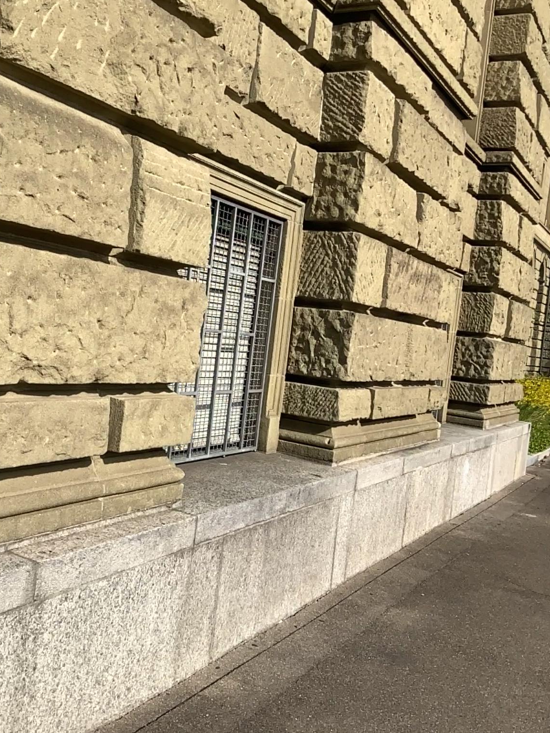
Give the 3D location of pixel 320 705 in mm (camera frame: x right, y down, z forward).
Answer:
(188, 1408, 3228)

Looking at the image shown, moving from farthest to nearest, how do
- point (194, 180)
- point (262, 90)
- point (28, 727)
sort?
1. point (262, 90)
2. point (194, 180)
3. point (28, 727)

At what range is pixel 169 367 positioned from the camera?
10.6 ft

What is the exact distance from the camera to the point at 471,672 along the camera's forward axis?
12.5 ft

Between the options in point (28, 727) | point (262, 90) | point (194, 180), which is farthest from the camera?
point (262, 90)

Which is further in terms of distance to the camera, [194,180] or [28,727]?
[194,180]

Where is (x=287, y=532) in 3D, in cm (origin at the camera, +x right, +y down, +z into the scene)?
(7, 91, 421)

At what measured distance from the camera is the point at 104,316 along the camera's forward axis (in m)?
2.83

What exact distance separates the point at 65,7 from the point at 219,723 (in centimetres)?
266

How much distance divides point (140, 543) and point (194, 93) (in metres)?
1.87

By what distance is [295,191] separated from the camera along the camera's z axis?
492 centimetres

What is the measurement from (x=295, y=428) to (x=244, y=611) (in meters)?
1.44

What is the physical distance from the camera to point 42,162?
2.46 metres

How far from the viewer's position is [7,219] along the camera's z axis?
2380 millimetres

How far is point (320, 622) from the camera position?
165 inches

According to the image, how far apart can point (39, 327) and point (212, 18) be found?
5.45ft

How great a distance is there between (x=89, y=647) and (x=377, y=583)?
260 cm

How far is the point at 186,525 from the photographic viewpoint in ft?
10.6

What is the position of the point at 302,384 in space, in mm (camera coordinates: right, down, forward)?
(176, 120, 4973)

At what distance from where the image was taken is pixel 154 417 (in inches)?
126

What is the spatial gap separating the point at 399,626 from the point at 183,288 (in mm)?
2329

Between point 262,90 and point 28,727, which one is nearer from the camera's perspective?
point 28,727
